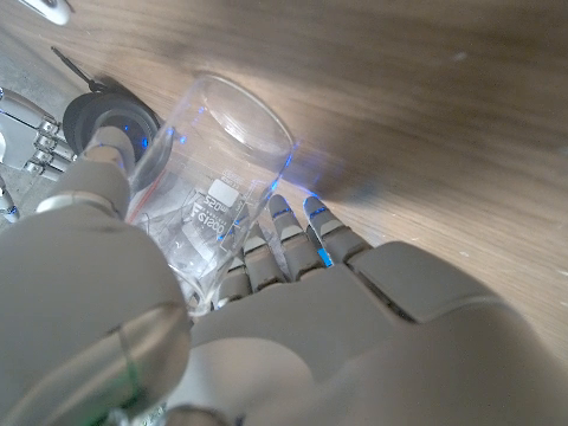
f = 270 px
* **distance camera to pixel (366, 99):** 0.089 m.
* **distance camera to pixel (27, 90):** 0.668 m.
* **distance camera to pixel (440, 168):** 0.098 m.
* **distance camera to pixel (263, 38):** 0.089 m.
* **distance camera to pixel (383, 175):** 0.124 m.
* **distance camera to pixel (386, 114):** 0.090 m.
